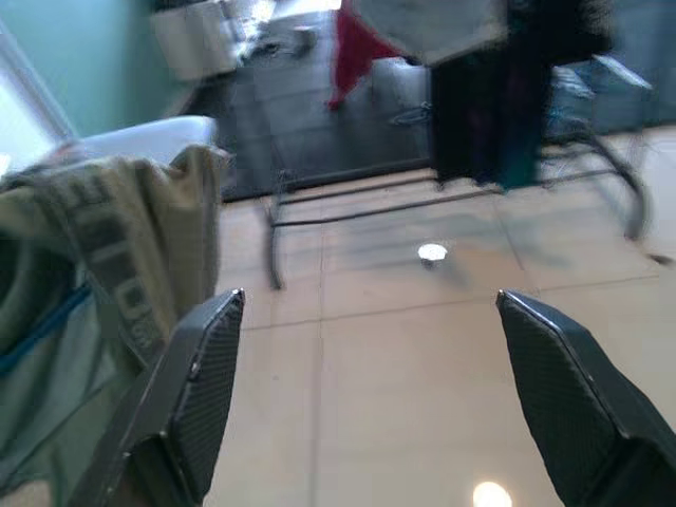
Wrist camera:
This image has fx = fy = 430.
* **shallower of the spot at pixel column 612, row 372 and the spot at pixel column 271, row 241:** The spot at pixel column 612, row 372
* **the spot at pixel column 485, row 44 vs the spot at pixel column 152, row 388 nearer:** The spot at pixel column 152, row 388
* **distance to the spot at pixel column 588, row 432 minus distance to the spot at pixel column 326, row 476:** -751 mm
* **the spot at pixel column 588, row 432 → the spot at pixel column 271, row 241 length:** 1146 mm
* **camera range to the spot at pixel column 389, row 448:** 836 mm
